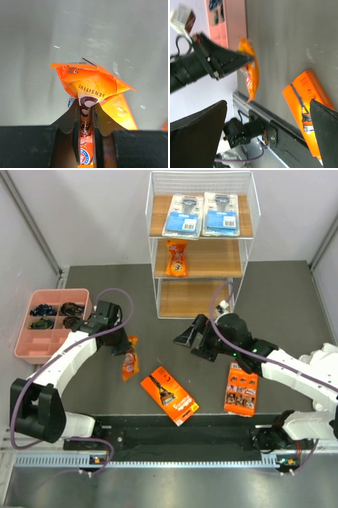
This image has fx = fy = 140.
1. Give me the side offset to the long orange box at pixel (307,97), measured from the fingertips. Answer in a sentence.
I need to move sideways to line up with the long orange box at pixel (307,97), and the move is 8.3 centimetres to the right.
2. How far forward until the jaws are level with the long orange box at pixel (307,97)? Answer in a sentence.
The forward offset of the long orange box at pixel (307,97) from the gripper's fingertips along the approach axis is 9.5 centimetres.
